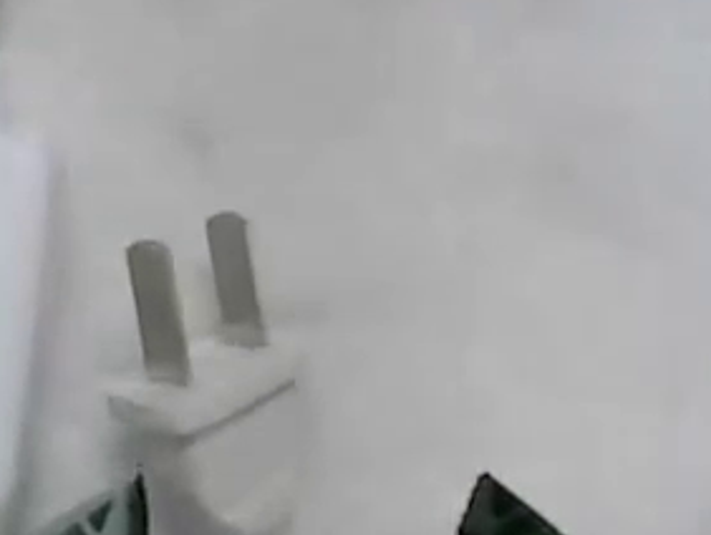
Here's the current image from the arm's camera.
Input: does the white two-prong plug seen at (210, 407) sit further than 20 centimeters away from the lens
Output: no
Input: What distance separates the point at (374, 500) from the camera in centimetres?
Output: 14.7 centimeters
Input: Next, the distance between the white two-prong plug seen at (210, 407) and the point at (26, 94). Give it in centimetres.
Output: 4.4 centimeters
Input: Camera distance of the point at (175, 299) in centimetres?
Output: 13.7 centimeters
